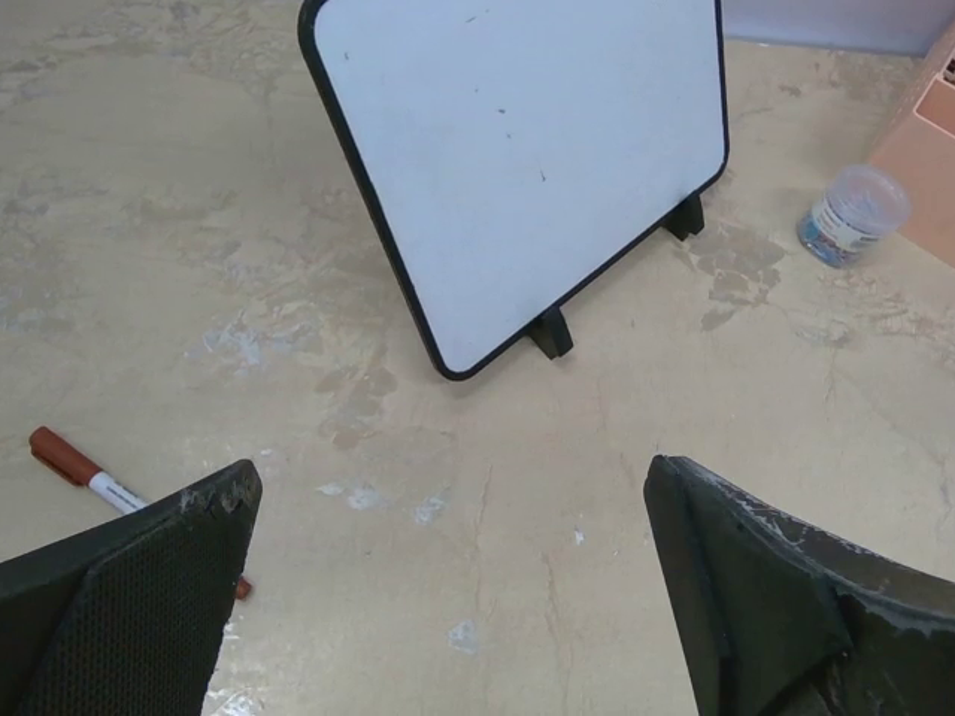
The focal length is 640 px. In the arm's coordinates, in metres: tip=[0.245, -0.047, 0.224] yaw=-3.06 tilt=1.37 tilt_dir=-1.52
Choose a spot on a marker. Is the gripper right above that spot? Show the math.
Marker: at (55, 454)
Going straight down, the gripper lands at: (413, 621)
Error right in the picture: about -0.192 m
Error up in the picture: about 0.073 m
Picture right, in the arm's axes = (cos(yaw), sin(yaw)) = (cos(-3.06), sin(-3.06)) = (-0.997, -0.082)
Picture up, in the arm's axes = (-sin(yaw), cos(yaw)) = (0.082, -0.997)
Move = error right * picture right + error up * picture up = -0.192 * (-0.997, -0.082) + 0.073 * (0.082, -0.997) = (0.197, -0.057) m
New position = tip + move = (0.245, -0.047) + (0.197, -0.057) = (0.442, -0.104) m
Distance to move = sqrt(0.197^2 + (-0.057)^2) = 0.205 m
Lined up (within 0.02 m)? 0.205 >= 0.02, so no
